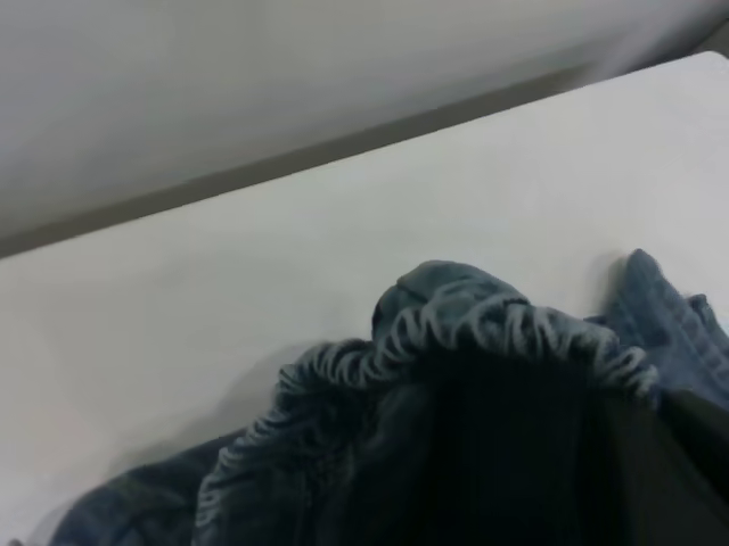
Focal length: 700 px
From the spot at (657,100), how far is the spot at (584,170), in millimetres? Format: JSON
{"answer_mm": 127}
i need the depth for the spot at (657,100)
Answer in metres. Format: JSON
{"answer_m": 0.555}
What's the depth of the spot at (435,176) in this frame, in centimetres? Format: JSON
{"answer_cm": 42.8}
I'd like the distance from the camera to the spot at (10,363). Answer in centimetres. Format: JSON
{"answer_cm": 28.6}
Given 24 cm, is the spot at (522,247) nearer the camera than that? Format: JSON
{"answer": false}
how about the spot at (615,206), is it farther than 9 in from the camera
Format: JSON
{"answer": true}
